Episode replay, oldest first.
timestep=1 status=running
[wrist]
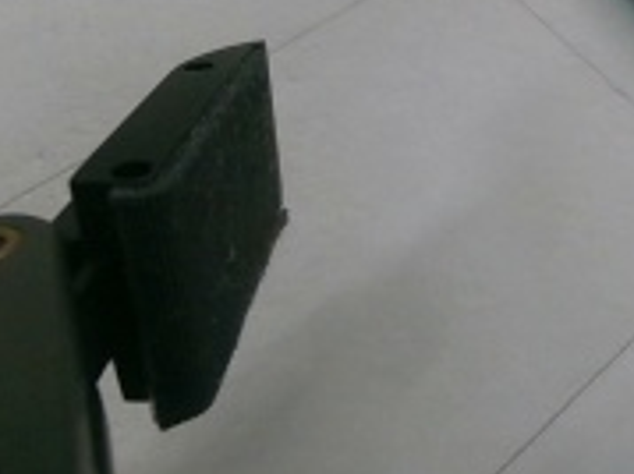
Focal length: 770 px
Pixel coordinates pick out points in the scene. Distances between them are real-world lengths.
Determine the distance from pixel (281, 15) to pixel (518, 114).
5.6 centimeters
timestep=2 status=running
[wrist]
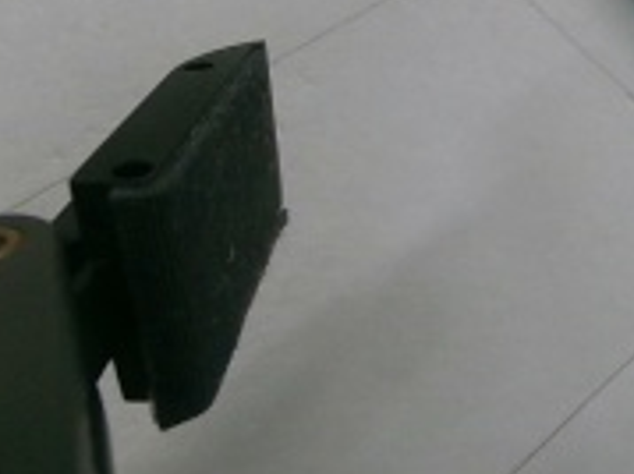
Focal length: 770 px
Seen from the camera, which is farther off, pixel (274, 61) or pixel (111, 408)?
Pixel (274, 61)
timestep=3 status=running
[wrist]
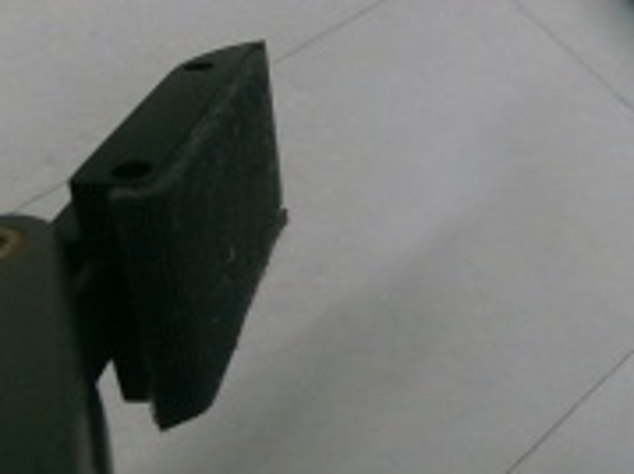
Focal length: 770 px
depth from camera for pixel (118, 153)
8.3 centimeters
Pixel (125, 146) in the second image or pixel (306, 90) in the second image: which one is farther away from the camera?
Pixel (306, 90) in the second image
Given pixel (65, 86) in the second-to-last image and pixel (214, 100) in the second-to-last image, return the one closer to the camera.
Pixel (214, 100) in the second-to-last image
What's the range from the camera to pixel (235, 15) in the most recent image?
16.9 centimeters
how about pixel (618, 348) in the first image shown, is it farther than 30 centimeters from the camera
No
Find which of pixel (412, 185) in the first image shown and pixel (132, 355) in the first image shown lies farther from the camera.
Pixel (412, 185) in the first image shown
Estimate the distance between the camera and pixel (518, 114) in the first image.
15.5 centimeters
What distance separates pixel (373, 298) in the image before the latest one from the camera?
13.9 centimeters
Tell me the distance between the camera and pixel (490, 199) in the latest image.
14.8 centimeters
